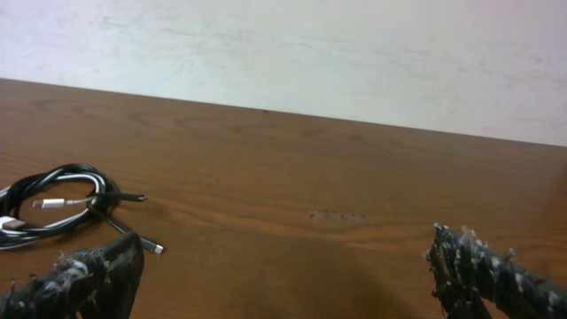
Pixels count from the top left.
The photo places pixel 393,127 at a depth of 60.1 cm.
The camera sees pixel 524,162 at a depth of 51.5 cm.
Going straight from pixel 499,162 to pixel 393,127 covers 19.3 cm.
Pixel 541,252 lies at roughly 33.1 cm from the camera.
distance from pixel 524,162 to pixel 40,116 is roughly 87.9 cm
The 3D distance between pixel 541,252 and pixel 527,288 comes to 37.8 cm.
